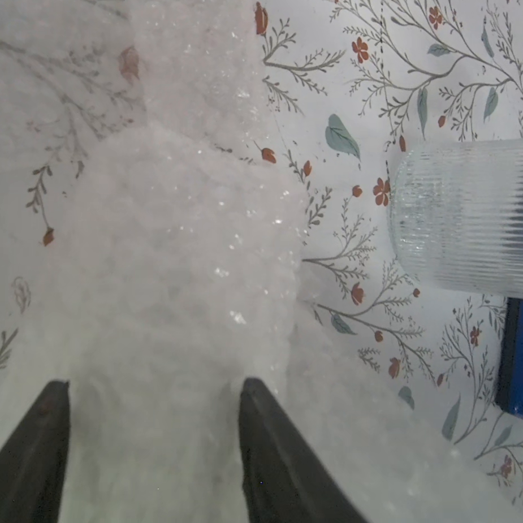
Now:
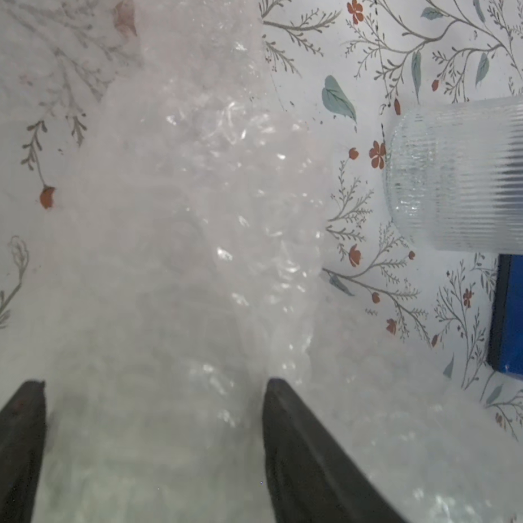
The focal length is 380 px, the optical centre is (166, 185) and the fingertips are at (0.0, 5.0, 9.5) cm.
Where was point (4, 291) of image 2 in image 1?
[6, 331]
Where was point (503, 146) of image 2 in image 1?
[510, 191]
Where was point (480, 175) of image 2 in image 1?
[486, 219]
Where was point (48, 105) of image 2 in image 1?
[54, 150]
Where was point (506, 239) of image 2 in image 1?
[512, 284]
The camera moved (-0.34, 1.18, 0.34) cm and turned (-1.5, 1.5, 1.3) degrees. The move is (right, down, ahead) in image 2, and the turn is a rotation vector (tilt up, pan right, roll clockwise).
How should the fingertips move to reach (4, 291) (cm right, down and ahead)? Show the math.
Match in image 1: (6, 331)
Lens distortion: small, but non-square pixels can throw off triangulation
Depth ≈ 12.5 cm
Right of the camera ≈ -5.3 cm
Down from the camera ≈ 3.3 cm
Offset = (right, down, depth) - fingertips = (-5.3, 3.3, 12.5) - (0.0, 5.0, 9.5) = (-5.3, -1.7, 3.0) cm
Between the fingers? no
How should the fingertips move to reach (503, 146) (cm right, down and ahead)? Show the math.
Match in image 1: (510, 191)
Lens distortion: small, but non-square pixels can throw off triangulation
Depth ≈ 19.3 cm
Right of the camera ≈ 17.3 cm
Down from the camera ≈ -1.8 cm
Offset = (right, down, depth) - fingertips = (17.3, -1.8, 19.3) - (0.0, 5.0, 9.5) = (17.3, -6.8, 9.8) cm
Between the fingers? no
